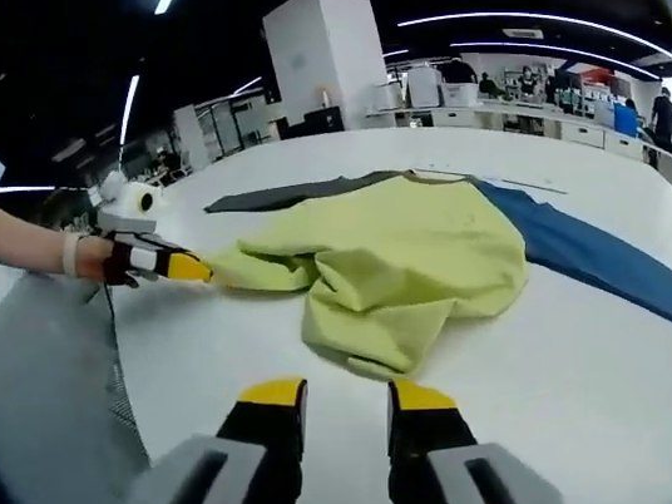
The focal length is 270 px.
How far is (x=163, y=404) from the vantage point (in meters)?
0.152

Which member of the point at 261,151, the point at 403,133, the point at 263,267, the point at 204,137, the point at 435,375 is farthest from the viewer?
the point at 204,137

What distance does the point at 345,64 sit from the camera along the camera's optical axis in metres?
2.367

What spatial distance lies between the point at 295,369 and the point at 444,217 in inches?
9.10

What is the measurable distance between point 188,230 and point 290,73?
306.2cm

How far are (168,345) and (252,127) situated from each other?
6.533m

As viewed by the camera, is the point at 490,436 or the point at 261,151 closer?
the point at 490,436

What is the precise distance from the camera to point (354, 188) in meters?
0.449

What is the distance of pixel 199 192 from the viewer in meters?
0.811

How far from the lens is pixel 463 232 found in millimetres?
255

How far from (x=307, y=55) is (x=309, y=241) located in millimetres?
3097

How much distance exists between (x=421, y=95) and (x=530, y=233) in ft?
7.781

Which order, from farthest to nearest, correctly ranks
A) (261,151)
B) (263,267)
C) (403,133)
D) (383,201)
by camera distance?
(261,151) > (403,133) > (383,201) > (263,267)

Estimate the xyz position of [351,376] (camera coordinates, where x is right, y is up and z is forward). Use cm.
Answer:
(1.0, -8.0, 15.7)

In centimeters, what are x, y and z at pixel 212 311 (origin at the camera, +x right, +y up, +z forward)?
(-12.6, -6.0, 24.4)

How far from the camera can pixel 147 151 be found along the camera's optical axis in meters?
4.459

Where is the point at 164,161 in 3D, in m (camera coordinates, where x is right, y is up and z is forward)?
(-3.559, 1.905, 4.434)

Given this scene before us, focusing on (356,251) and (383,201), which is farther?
(383,201)

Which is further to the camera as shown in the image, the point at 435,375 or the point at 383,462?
the point at 435,375

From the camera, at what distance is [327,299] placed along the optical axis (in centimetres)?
19.0

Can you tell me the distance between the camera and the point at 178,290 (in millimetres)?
296

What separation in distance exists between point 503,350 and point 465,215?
7.37 inches

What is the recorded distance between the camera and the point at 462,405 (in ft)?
0.394
